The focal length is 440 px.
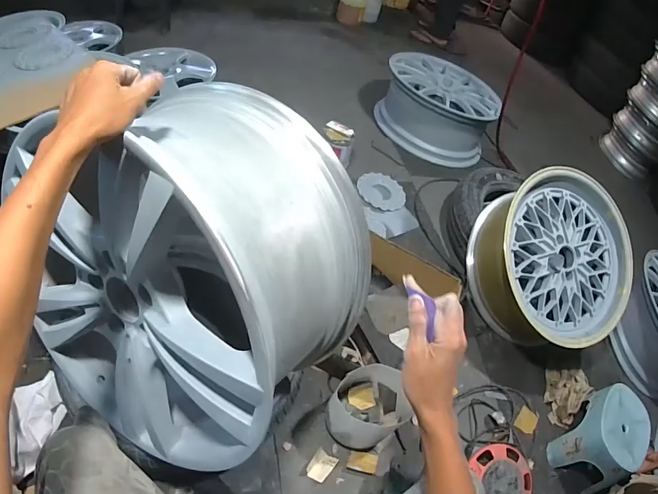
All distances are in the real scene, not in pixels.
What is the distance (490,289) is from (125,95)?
0.998 m

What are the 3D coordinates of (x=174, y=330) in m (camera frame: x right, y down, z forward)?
(-0.184, 0.100, 0.494)

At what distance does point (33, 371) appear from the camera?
0.807 m

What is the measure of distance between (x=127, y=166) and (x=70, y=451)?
33.4cm

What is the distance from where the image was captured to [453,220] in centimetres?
137.1

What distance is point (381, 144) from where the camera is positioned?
1654 millimetres

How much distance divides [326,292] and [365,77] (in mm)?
1697

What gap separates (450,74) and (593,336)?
1.211 metres

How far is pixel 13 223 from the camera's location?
0.258 meters

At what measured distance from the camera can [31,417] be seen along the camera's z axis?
741 millimetres

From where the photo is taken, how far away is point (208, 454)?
538 mm

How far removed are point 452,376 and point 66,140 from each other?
0.450 metres

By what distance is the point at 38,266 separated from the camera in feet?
0.923

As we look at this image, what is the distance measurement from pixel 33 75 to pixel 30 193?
872 mm

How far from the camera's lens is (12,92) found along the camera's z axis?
2.617 feet

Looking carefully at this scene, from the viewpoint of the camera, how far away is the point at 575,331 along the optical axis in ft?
3.392

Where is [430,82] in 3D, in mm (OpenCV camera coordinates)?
(425, -648, 1633)

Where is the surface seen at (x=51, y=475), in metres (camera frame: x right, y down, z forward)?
(-0.311, 0.271, 0.381)
